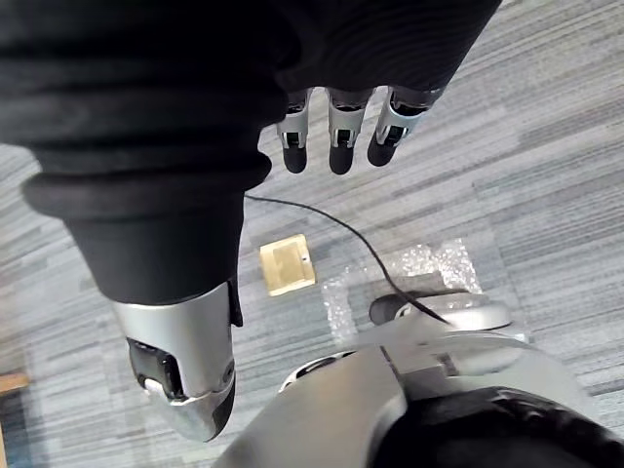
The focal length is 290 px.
the point at (443, 144) z distance from camera (cm) ... 56.8
farther target (the point at (255, 386), the point at (570, 253)) ... point at (255, 386)
farther one between the point at (63, 439) and the point at (529, 218) ... point at (63, 439)
lens-to-point at (532, 188) distance (cm) ... 52.2
the point at (369, 436) camera range (cm) ... 5.0
the point at (63, 439) → the point at (529, 218) length (cm) ... 118.1
